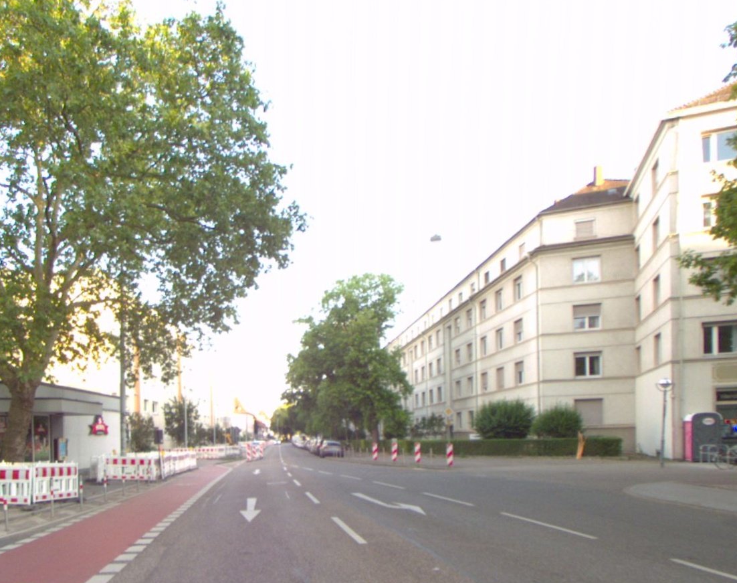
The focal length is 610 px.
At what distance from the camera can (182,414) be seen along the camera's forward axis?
57.7 m

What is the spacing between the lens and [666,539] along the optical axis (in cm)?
1014

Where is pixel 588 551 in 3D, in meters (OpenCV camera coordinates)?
(3.06, 3.64, 8.73)

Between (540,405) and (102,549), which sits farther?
(540,405)

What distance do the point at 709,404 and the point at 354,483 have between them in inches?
781

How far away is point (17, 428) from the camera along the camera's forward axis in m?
19.6

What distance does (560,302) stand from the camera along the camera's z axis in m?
43.4

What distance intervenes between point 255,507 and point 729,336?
3322 centimetres

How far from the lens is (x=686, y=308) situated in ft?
109

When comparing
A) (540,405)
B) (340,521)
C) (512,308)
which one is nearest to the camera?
(340,521)

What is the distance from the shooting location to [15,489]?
610 inches

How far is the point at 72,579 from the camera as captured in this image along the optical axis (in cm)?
641

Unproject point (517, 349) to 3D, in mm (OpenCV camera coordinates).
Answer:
(10286, 4411, 47129)

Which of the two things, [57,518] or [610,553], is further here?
[57,518]

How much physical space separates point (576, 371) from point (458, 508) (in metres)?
30.7

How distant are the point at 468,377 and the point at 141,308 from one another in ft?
128

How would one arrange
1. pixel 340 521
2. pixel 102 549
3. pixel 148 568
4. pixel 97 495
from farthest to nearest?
pixel 97 495
pixel 340 521
pixel 102 549
pixel 148 568

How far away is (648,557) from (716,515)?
573 centimetres

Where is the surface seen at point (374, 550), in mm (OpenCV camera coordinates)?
(114, 3712, 8523)

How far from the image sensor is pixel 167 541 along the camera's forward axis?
932 cm

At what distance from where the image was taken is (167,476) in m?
26.6

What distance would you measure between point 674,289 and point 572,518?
24117 millimetres

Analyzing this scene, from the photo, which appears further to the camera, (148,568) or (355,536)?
(355,536)
